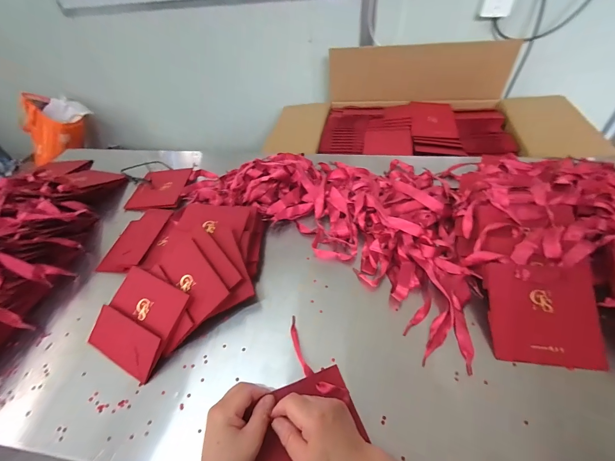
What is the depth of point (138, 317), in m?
0.455
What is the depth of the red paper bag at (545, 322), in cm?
41.9
